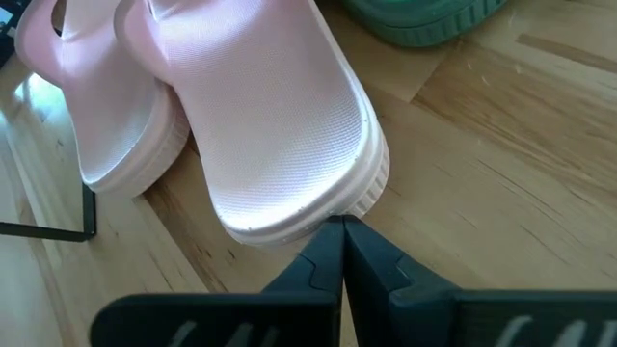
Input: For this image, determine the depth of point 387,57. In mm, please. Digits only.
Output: 156
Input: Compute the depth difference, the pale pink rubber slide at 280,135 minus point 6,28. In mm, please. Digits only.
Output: -236
